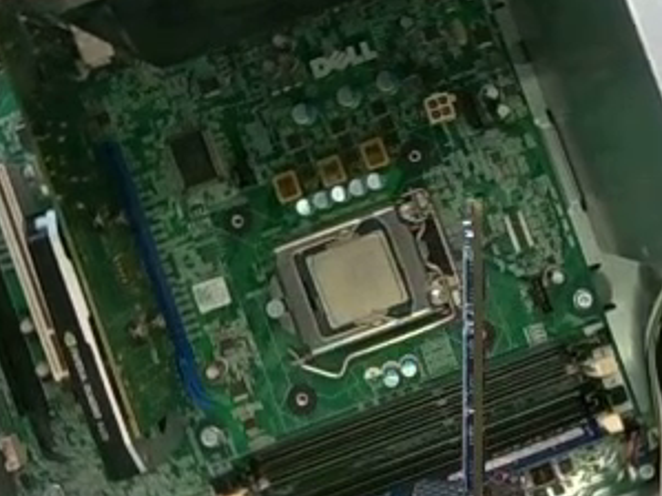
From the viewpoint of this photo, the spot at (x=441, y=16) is 34.3 cm away.
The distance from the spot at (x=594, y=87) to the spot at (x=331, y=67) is 12.0 cm.
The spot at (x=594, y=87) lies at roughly 26.1 cm from the camera.
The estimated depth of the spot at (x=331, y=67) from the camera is 34.7 cm.
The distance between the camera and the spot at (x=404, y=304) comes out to 34.5 cm.
